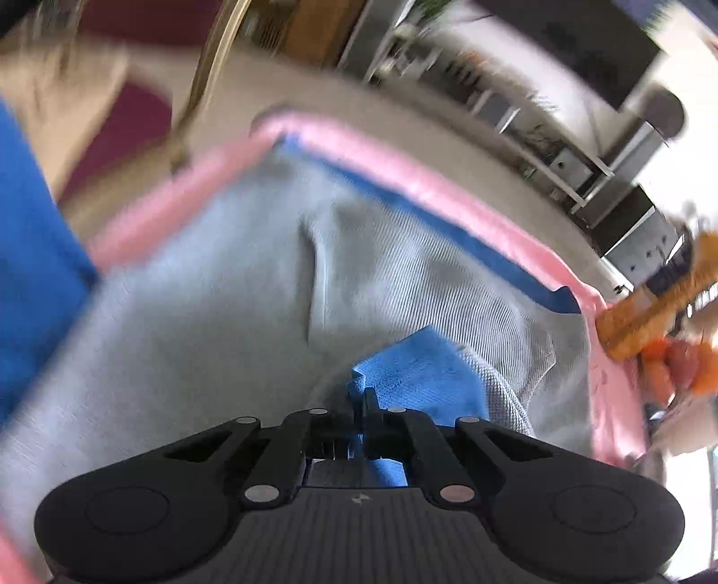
Q1. Please report the distance between the lens and the spot at pixel 278,151. [cm] Just the number.
A1. 31.0

Q2. Compared with the spot at pixel 414,350, is the spot at pixel 281,452 closer to the camera? (yes/no)
A2. Yes

Q3. For the log: distance between the spot at pixel 281,452 and the spot at pixel 414,350 in cm? Just the number.
A3. 13.6

Q4. What's the range from the camera to the spot at pixel 305,349 in cm? Just the number.
A4. 21.9

Q5. From the camera, how far is the spot at pixel 542,236 in cm? Just the number.
A5. 155.6

